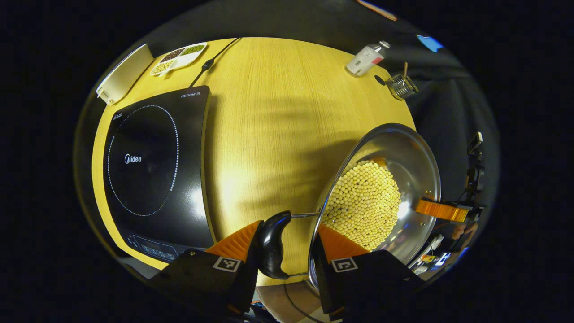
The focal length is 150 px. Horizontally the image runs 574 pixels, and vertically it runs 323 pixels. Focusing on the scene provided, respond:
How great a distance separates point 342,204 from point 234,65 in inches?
12.24

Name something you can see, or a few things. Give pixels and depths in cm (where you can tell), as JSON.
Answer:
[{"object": "wire basket", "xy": [402, 85]}, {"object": "steel pot", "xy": [412, 157]}, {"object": "bottle", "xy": [366, 58]}, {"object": "black side handle", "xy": [273, 244], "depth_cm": 10.1}, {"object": "white box", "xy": [123, 76]}, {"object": "black induction cooktop", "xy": [152, 165]}]

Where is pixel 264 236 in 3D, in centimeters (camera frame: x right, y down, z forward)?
(-1.9, 6.9, 10.7)

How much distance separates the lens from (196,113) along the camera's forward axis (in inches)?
5.21

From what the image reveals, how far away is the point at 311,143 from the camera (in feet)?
0.645

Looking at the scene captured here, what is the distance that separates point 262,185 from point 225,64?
244 millimetres

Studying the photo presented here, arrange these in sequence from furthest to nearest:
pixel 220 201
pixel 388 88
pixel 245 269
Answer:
pixel 388 88 > pixel 220 201 > pixel 245 269

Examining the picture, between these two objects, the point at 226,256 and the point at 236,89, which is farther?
the point at 236,89

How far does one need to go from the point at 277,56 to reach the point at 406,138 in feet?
0.886

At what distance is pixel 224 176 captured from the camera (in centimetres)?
16.8

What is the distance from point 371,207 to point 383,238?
0.090m

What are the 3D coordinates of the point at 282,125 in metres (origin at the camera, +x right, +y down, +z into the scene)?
(-0.006, -0.060, 0.190)

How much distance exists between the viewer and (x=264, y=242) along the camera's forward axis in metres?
0.103

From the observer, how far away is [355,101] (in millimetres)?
224

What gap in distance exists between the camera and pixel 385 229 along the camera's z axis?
18.4 cm

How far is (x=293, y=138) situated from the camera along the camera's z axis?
19.1 centimetres

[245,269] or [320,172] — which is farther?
[320,172]

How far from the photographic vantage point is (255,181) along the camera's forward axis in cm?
17.6
